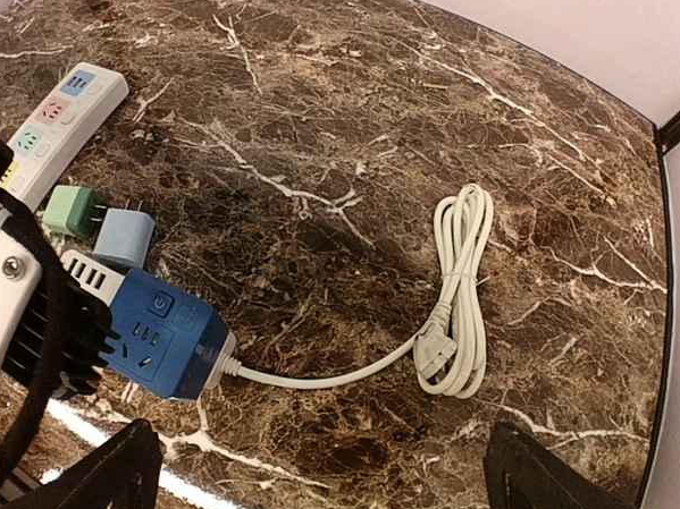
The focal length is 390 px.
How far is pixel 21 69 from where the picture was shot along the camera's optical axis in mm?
364

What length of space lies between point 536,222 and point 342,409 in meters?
0.257

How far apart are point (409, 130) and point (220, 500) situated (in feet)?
1.217

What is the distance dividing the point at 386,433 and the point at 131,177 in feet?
1.034

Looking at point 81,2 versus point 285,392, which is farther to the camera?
point 81,2

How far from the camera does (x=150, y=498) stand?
81 mm

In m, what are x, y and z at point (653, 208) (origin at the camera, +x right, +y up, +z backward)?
(0.409, 0.059, -0.392)

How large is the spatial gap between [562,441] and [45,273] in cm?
37.7

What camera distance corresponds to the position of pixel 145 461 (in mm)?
83

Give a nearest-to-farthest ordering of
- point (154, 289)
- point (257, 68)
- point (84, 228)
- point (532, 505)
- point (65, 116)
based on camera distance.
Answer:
1. point (532, 505)
2. point (154, 289)
3. point (84, 228)
4. point (65, 116)
5. point (257, 68)

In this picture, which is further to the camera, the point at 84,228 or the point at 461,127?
the point at 461,127

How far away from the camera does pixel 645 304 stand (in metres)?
0.340

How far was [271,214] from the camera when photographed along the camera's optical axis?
0.326 m

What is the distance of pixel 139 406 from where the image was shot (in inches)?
10.09

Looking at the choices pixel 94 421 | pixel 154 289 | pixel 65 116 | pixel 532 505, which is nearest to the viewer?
pixel 532 505

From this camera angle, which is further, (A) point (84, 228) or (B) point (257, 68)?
(B) point (257, 68)

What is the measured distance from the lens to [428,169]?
36.1 centimetres

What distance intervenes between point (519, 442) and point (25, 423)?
122 mm

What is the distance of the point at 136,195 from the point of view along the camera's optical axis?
0.318 meters

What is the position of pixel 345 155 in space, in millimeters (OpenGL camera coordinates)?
(6, 92, -355)

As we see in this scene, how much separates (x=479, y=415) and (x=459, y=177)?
219mm

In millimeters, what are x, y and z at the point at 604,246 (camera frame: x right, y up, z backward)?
(288, 8, -358)

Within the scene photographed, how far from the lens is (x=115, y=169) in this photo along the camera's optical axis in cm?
32.5
